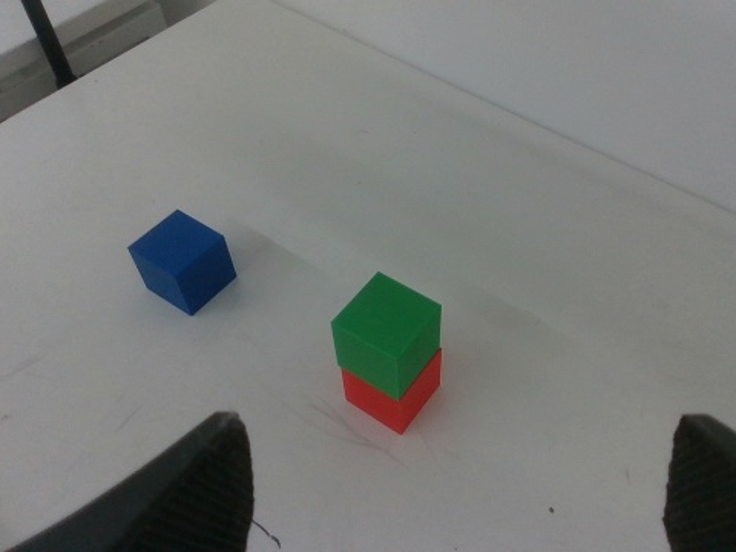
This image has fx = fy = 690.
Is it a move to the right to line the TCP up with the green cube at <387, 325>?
No

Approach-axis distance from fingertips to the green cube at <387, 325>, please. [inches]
11.3 inches

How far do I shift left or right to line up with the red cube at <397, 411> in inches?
Left by 1.0 inches

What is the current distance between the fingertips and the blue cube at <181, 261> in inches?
17.0 inches

